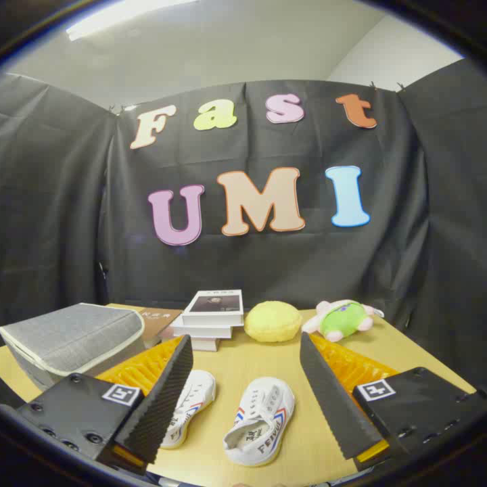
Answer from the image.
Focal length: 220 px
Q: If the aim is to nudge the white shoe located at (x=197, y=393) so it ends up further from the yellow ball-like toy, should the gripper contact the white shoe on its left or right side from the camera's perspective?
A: right
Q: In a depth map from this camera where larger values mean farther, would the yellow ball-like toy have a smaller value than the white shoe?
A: no
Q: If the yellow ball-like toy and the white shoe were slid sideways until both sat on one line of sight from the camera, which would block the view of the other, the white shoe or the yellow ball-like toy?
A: the white shoe
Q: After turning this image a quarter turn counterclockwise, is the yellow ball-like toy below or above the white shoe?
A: above
